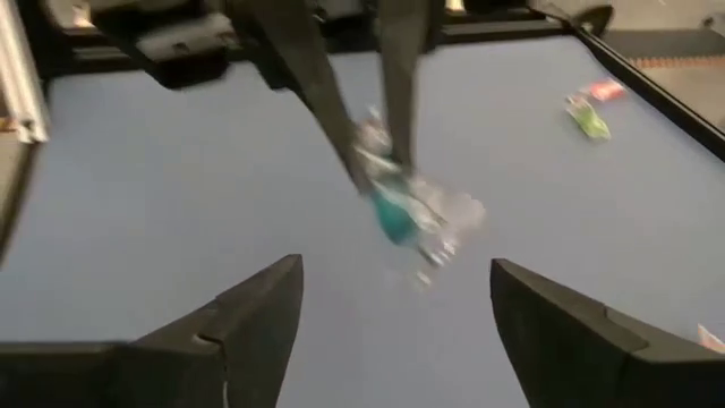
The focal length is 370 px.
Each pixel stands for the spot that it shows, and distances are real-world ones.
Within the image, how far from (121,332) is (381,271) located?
187 millimetres

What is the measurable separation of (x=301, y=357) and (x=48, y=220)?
235mm

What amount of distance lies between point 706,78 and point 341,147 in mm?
3298

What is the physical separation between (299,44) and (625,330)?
0.123m

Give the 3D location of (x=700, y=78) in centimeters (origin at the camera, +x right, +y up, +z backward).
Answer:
(219.2, 83.5, -239.7)

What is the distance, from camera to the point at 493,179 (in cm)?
37.7

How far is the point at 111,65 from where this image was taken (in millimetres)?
418

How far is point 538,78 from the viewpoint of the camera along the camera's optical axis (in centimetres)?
51.0

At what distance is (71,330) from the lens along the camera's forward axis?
0.244 meters

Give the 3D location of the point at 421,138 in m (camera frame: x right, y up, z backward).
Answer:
(0.061, 0.074, -0.405)

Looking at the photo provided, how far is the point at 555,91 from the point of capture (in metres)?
0.496

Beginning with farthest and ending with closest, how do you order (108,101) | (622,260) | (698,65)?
(698,65)
(108,101)
(622,260)

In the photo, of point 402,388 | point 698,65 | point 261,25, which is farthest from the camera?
point 698,65

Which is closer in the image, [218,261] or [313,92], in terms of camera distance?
[313,92]

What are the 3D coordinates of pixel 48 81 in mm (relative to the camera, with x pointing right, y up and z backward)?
(-346, 136, -396)

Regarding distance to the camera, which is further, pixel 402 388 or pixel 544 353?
pixel 402 388

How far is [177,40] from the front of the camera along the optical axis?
0.489 ft

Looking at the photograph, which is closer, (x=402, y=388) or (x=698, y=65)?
(x=402, y=388)

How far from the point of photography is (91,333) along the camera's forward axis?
0.799 ft

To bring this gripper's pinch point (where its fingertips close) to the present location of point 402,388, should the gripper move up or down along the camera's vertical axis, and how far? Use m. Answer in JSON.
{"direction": "down", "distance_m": 0.102}

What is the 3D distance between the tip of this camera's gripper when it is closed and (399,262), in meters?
0.198

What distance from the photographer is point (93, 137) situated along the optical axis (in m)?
0.354

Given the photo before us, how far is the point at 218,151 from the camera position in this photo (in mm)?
359

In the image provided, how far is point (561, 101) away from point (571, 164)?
0.407ft

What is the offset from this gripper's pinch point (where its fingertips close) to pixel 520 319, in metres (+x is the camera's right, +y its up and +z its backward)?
(0.026, -0.009, 0.021)

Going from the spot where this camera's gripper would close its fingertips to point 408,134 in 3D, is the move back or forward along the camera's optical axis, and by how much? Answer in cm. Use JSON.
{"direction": "forward", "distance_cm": 2.0}

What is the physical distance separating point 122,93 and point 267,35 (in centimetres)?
36.1
